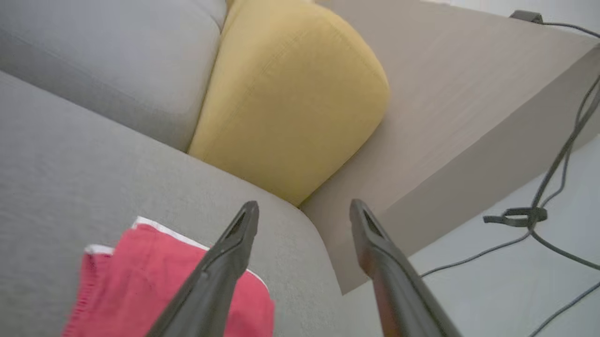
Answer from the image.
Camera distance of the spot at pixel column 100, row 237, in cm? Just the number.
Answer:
19.6
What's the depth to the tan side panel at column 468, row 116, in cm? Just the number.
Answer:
43.5
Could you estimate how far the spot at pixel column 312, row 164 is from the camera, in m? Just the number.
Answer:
0.530
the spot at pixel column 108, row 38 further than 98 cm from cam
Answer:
no
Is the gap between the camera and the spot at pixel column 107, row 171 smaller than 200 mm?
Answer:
no
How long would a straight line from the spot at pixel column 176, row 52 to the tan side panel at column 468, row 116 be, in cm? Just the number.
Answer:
73.0
